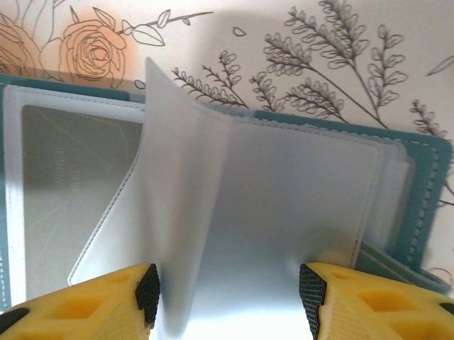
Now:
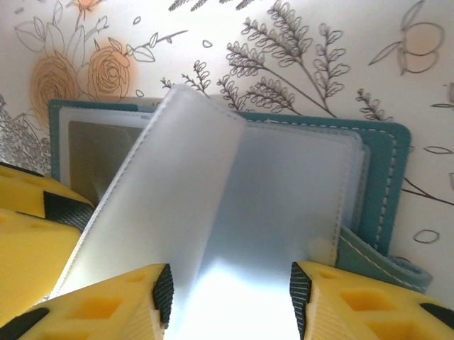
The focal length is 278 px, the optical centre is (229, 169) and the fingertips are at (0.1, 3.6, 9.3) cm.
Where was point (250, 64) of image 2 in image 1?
[292, 62]
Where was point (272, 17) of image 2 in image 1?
[324, 10]
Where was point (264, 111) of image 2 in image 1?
[307, 117]
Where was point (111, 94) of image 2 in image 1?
[96, 82]
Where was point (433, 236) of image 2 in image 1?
out of view
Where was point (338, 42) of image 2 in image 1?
[397, 47]
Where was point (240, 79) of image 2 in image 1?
[280, 78]
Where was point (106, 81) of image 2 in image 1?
[89, 64]
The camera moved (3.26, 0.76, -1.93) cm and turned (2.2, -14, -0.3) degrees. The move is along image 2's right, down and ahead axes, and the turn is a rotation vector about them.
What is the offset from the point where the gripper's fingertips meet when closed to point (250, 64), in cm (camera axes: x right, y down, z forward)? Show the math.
Same point in image 1: (292, 62)
Lens distortion: small
Corrected for the turn = (292, 62) rotated by (-2.2, 14, 0.3) degrees = (368, 66)
Shift in x = 368 - 250 = 118 px
Pixels from centre = 368 - 229 = 139 px
Depth = (focal length * move right - pixels from centre * move ahead) / shift = (278 * 3.26 - 139 * (-1.93)) / 118 = (906.28 - (-268.27)) / 118 = 1174.55 / 118 = 10.0 cm
Right of the camera = (x - centre x) * depth / focal length = (250 - 229) * 10.0 / 278 = 0.8 cm
Down from the camera = (y - centre y) * depth / focal length = (64 - 169) * 10.0 / 278 = -3.8 cm
From the fingertips = (right, down, depth) - fingertips = (0.8, -3.8, 10.0) - (0.1, 3.6, 9.3) = (0.7, -7.4, 0.7) cm
Would the fingertips close on that exact spot? no
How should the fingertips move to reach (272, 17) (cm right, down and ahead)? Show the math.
Same point in image 1: (324, 10)
Lens distortion: small
Corrected for the turn = (324, 10) rotated by (-2.2, 14, 0.3) degrees = (406, 6)
Shift in x = 406 - 272 = 134 px
Pixels from centre = 406 - 229 = 177 px
Depth = (focal length * move right - pixels from centre * move ahead) / shift = (278 * 3.26 - 177 * (-1.93)) / 134 = (906.28 - (-341.61)) / 134 = 1247.89 / 134 = 9.3 cm
Right of the camera = (x - centre x) * depth / focal length = (272 - 229) * 9.3 / 278 = 1.4 cm
Down from the camera = (y - centre y) * depth / focal length = (17 - 169) * 9.3 / 278 = -5.1 cm
From the fingertips = (right, down, depth) - fingertips = (1.4, -5.1, 9.3) - (0.1, 3.6, 9.3) = (1.3, -8.7, 0.0) cm
Would the fingertips close on that exact spot? no
